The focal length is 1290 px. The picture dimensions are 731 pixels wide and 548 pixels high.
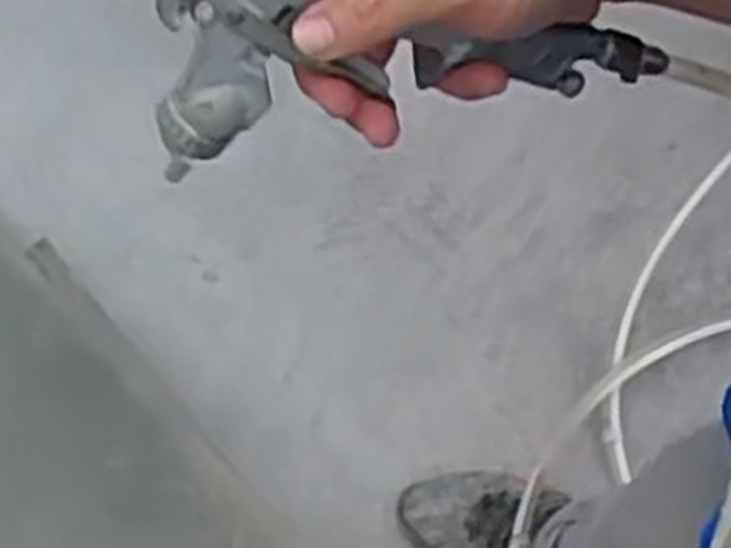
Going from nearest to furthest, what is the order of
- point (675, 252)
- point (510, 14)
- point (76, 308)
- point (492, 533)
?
point (510, 14) → point (76, 308) → point (492, 533) → point (675, 252)

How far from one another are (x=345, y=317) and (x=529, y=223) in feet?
0.781

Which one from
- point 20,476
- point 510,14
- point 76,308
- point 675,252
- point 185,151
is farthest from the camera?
point 675,252

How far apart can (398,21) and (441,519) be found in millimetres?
954

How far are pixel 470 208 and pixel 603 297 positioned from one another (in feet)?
0.612

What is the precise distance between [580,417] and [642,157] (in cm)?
31.5

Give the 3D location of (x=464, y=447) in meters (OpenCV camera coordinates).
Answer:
(0.109, 0.189, 1.417)

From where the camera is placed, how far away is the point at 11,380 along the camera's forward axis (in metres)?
1.004

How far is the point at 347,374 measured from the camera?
1.446 metres

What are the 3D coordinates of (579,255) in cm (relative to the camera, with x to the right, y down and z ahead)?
(24.4, -2.1, 146.3)

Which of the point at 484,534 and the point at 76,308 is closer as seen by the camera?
the point at 76,308

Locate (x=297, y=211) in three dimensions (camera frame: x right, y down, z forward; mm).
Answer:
(-78, -72, 1491)

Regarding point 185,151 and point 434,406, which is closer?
point 185,151

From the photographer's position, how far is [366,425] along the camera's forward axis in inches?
56.13

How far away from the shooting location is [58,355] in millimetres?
1020

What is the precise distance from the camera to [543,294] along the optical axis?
1.457m

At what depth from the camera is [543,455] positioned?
1390 mm

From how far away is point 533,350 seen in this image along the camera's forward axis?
4.704ft

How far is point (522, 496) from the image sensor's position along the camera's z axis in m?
1.319

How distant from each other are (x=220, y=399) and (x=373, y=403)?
0.549 ft

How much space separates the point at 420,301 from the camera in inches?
58.06

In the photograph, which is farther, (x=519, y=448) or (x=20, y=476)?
(x=519, y=448)

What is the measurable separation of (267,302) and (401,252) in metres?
0.163
